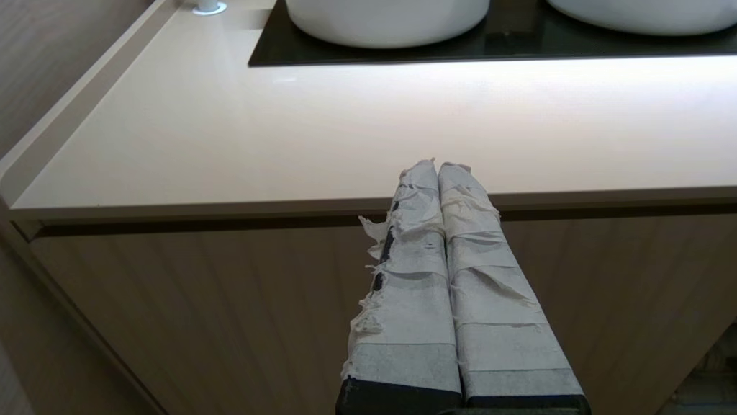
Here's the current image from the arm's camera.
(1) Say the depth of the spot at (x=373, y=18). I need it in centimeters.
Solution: 61.7 centimeters
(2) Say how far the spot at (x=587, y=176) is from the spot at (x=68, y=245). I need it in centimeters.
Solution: 52.1 centimeters
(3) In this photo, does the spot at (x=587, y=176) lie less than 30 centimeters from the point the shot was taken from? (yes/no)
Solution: no
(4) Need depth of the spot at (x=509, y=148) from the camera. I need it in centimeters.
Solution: 48.7 centimeters
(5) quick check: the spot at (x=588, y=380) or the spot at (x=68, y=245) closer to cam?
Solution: the spot at (x=68, y=245)
